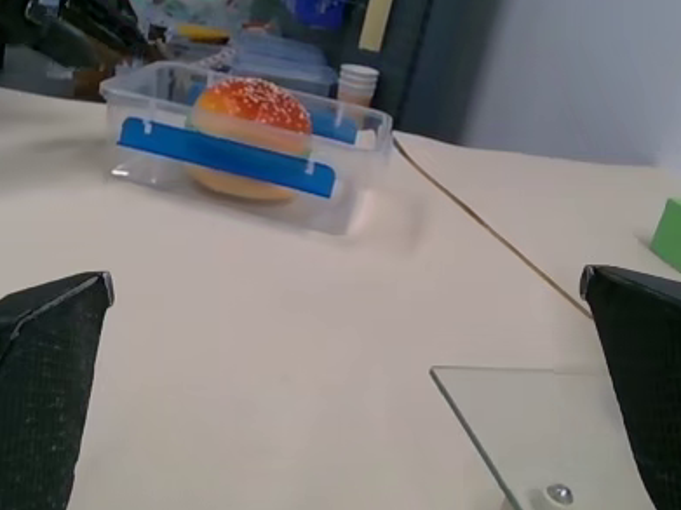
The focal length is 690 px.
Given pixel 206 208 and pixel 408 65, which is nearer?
pixel 206 208

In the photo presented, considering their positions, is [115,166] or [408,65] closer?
[115,166]

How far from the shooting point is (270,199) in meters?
0.518

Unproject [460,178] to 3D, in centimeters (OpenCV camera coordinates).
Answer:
(11.4, -7.4, 66.1)

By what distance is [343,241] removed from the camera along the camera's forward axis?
18.83 inches

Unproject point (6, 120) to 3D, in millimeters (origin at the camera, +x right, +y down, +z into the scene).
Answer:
(-265, -107, 535)

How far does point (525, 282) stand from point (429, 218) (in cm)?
10.4

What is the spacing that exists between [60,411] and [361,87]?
114.6cm

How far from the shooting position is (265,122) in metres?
0.463

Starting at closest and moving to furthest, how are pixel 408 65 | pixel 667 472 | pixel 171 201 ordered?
1. pixel 667 472
2. pixel 171 201
3. pixel 408 65

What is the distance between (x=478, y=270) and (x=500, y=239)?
0.079m

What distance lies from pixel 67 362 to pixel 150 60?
491 millimetres

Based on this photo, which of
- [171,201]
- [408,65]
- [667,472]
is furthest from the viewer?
[408,65]

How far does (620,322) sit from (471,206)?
1.672 feet

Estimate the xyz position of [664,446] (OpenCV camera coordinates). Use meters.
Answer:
(0.038, 0.022, 0.082)

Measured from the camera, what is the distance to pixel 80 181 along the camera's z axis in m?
0.473

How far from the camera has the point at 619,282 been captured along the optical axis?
0.310 ft

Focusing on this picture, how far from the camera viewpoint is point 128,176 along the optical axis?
19.30 inches

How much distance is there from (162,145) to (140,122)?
0.020 metres

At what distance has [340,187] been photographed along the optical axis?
564 millimetres

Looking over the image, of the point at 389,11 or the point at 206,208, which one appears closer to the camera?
the point at 206,208

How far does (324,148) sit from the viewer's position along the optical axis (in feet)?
1.498

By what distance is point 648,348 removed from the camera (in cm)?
8.6
